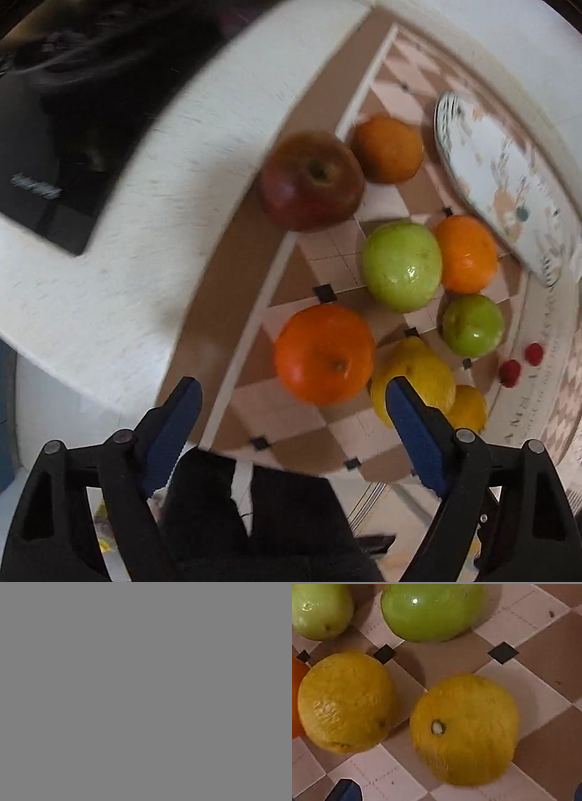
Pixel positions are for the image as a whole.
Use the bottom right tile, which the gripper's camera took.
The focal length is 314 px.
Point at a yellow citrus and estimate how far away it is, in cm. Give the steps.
Pixel: (464, 728)
Opposite edges: (464, 674), (464, 786)
Apparent size = 786 - 674 = 112 px
True size: about 5.4 cm
Distance from the camera = focal length * true size / apparent size = 314 * 5.4 / 112 = 15.1 cm
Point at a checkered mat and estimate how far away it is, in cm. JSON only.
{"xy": [535, 670], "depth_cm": 18.7}
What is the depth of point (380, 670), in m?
0.175
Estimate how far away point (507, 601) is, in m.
0.199
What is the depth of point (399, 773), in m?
0.201
